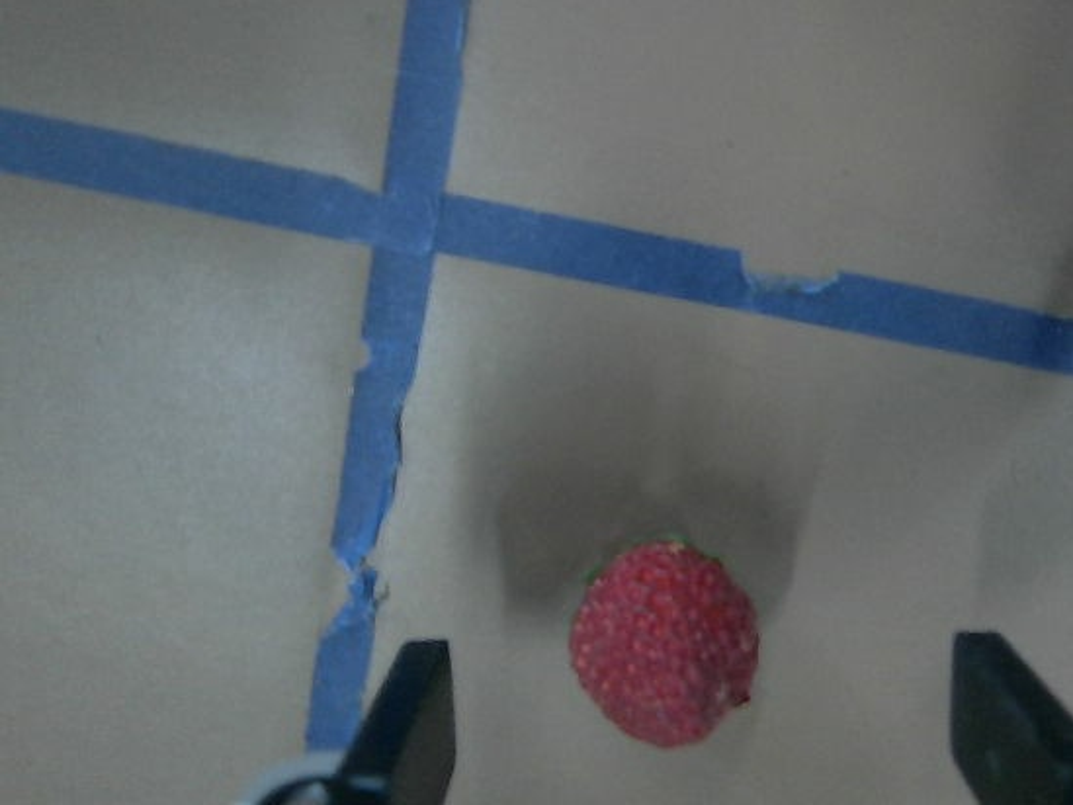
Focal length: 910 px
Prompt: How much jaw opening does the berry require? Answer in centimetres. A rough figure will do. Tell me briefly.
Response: I'd estimate 3 cm.

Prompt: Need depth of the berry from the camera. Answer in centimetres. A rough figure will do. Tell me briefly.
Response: That's 14 cm.

